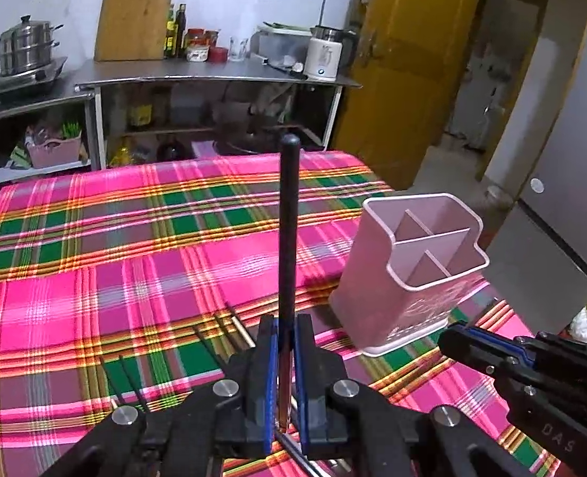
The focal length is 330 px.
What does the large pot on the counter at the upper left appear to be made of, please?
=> It appears to be made of shiny metal, probably stainless steel.
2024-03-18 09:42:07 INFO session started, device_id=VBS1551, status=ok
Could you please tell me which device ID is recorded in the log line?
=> VBS1551
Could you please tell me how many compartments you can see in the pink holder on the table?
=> There are two compartments visible in the pink holder.
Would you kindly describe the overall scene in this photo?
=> A black robotic gripper is holding a dark stick upright above a table covered with a colourful plaid cloth. More sticks lie scattered on the cloth near a pink plastic holder. Behind the table is a kitchen counter with a pot, bottles, jars and a kettle, next to an open doorway.
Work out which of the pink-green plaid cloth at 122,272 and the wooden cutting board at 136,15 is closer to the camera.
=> pink-green plaid cloth
